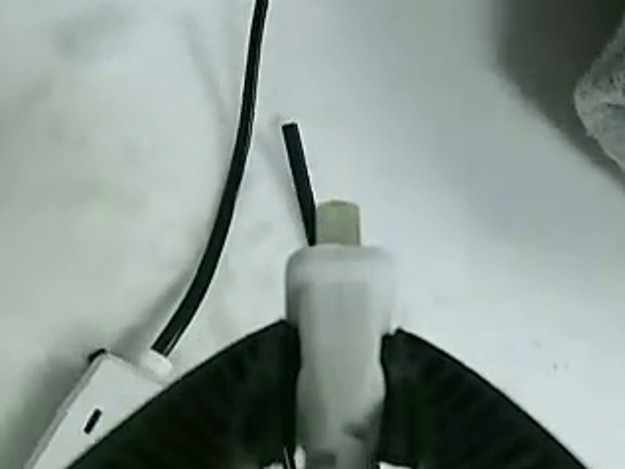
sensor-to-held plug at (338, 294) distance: 13 centimeters
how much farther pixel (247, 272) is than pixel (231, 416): 18 centimeters
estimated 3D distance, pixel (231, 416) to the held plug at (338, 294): 3 centimeters
